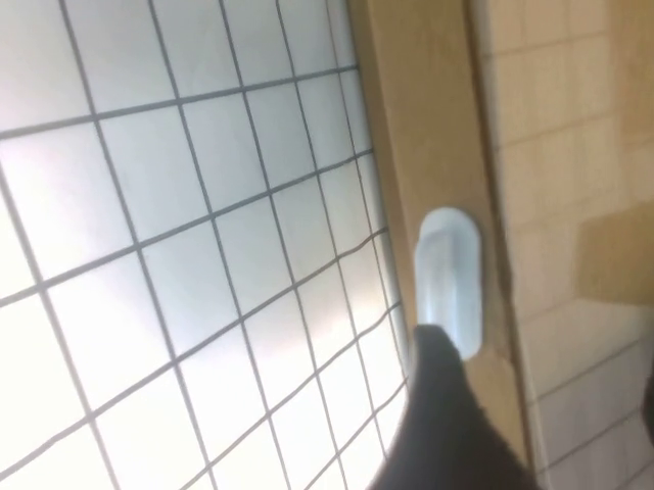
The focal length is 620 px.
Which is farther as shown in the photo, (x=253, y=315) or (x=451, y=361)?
(x=253, y=315)

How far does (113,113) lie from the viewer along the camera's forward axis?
0.234 metres

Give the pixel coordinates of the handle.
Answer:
(450, 281)

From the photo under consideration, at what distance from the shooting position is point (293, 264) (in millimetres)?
314

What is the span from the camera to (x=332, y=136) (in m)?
0.348

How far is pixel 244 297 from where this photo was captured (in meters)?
0.285

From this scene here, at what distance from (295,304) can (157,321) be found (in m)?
0.086

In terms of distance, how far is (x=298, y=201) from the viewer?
0.321m

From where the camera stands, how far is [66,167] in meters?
0.218

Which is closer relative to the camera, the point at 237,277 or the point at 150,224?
the point at 150,224

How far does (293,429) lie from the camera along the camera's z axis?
0.308 m

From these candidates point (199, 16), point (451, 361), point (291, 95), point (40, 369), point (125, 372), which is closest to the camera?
point (451, 361)

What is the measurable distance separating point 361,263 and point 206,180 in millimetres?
126

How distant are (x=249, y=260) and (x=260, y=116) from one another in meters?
0.071

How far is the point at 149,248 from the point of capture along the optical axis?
0.800ft

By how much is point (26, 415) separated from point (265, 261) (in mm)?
127

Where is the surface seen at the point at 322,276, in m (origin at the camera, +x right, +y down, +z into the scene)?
(0.002, 0.013, 0.333)

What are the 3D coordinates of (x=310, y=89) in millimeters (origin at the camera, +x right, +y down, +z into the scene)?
(-5, -88, 333)
